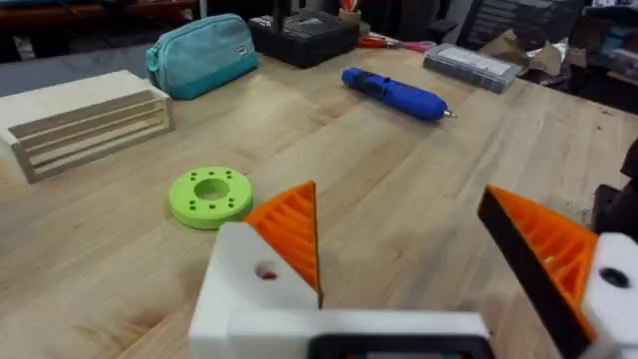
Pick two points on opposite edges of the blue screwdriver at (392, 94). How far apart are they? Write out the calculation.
Actual size: about 21.8 cm
Edge pixels: (342, 76), (455, 116)
Size in pixels = sqrt((455 - 342)^2 + (116 - 76)^2) = 120 px
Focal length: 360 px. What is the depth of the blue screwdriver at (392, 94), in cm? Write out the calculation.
Distance = focal length * actual size / size in pixels = 360 * 21.8 / 120 = 65.4 cm
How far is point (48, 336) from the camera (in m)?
0.274
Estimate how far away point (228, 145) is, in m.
0.505
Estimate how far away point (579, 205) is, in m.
0.488
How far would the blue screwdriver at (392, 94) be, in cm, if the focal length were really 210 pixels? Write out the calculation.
Distance = focal length * actual size / size in pixels = 210 * 21.8 / 120 = 38.1 cm
